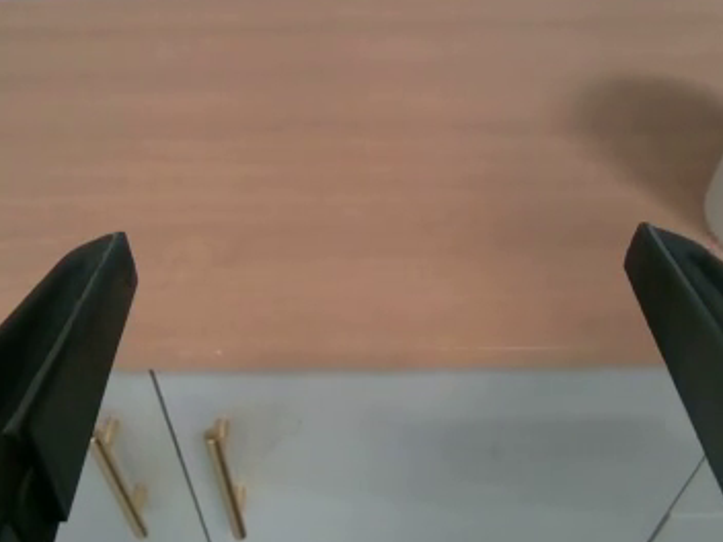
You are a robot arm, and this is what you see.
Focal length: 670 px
**Question:** What's the camera depth reading for the spot at 518,118? Measure in centimeters. Leave out the unit.
**Answer:** 56.5

**Question:** What's the camera depth reading for the spot at 278,189? Measure in centimeters. Leave out the unit.
**Answer:** 48.9

**Question:** What's the camera depth reading for the spot at 339,93? Measure in centimeters. Leave out the unit.
**Answer:** 59.6

**Question:** What's the camera depth reading for the spot at 344,374? Measure in centimeters. Leave out the unit.
**Answer:** 37.3

**Question:** What's the camera depth reading for the spot at 255,308? Measure in centimeters. Leave out the unit.
**Answer:** 40.1

**Question:** What's the camera depth reading for the spot at 165,440? Measure in centimeters. Leave out the unit.
**Answer:** 42.9

